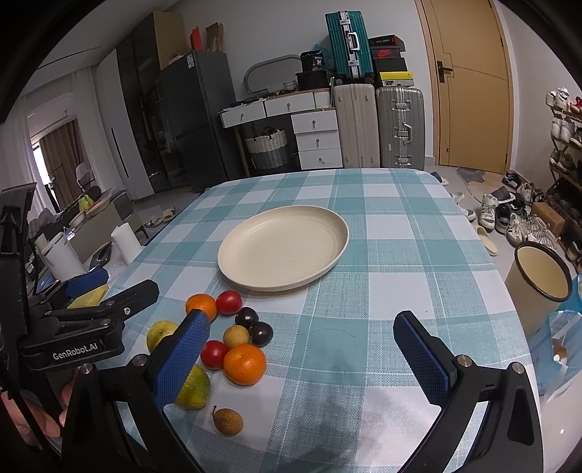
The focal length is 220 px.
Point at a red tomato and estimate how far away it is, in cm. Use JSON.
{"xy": [213, 353], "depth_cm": 17.0}
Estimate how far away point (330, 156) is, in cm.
162.4
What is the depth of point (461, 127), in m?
1.454
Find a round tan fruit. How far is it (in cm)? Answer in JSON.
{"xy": [235, 336], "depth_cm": 18.6}
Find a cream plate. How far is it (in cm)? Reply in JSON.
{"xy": [282, 248], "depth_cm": 32.6}
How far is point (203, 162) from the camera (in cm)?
180.5
